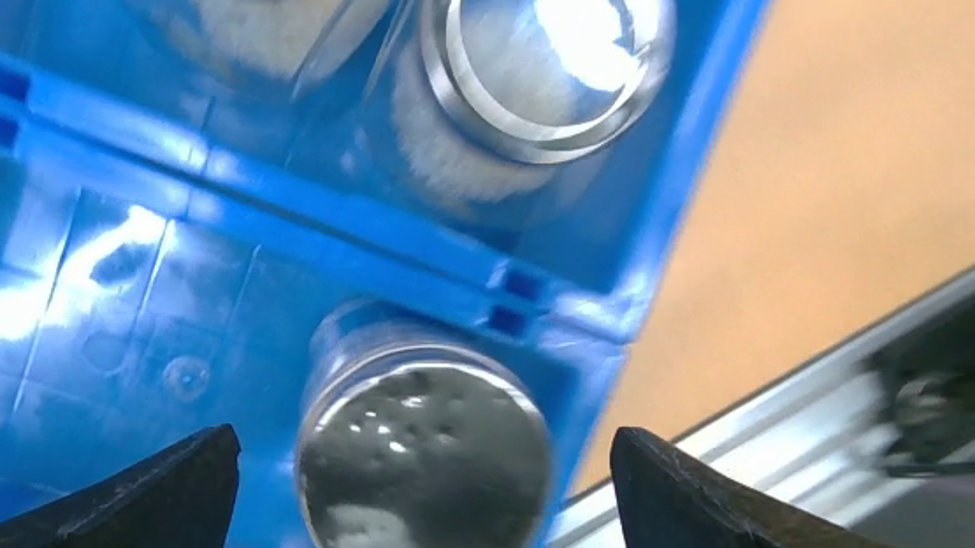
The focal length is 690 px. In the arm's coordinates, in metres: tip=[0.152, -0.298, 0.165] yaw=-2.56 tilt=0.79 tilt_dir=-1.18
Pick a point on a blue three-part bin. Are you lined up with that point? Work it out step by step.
Blue three-part bin: at (148, 173)
Going straight down, the gripper lands at: (424, 441)
Offset right in the picture ≈ -0.063 m
Offset up in the picture ≈ 0.061 m
Picture right, in the arm's axes = (cos(yaw), sin(yaw)) = (cos(-2.56), sin(-2.56)) = (-0.836, -0.549)
Picture up, in the arm's axes = (-sin(yaw), cos(yaw)) = (0.549, -0.836)
Move = offset right * picture right + offset up * picture up = -0.063 * (-0.836, -0.549) + 0.061 * (0.549, -0.836) = (0.086, -0.016) m
New position = tip + move = (0.152, -0.298) + (0.086, -0.016) = (0.238, -0.314) m
Length of the move = sqrt(0.086^2 + (-0.016)^2) = 0.087 m
Lined up (within 0.02 m)? 0.087 >= 0.02, so no
